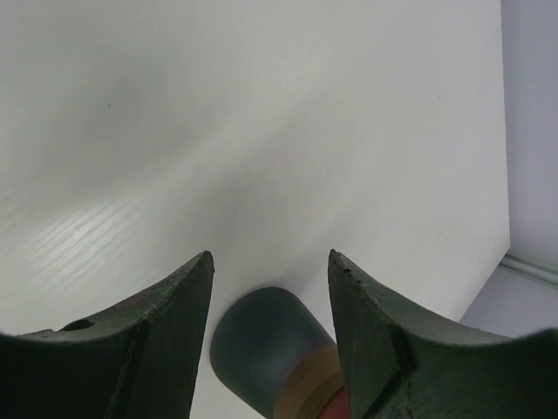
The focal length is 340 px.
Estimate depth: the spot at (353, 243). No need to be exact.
34 cm

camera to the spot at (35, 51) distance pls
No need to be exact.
15 cm

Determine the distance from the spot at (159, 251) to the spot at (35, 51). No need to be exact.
12 cm

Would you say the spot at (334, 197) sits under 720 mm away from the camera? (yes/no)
yes

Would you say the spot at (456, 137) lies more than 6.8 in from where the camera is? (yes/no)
yes

